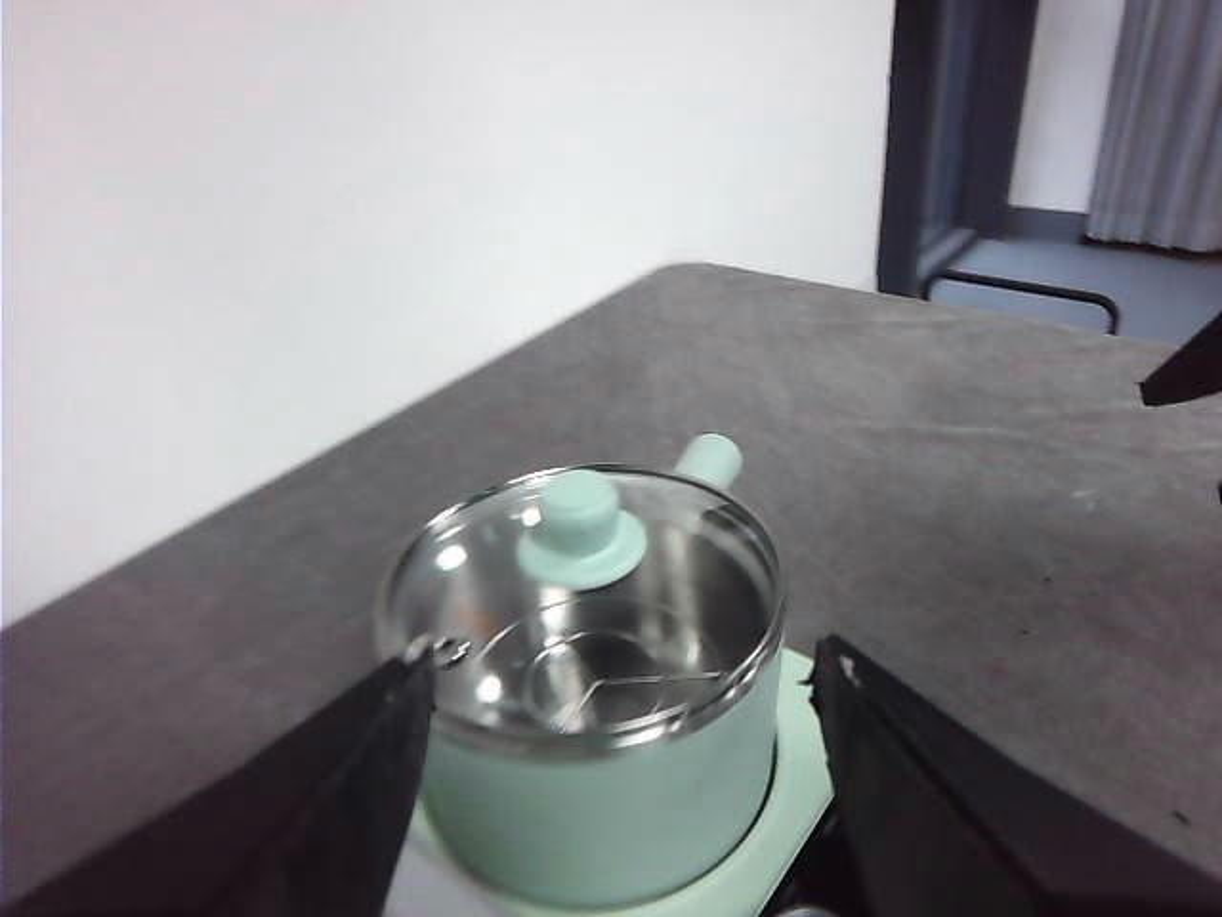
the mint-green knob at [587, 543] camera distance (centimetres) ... 32
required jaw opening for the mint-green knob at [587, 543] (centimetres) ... 4
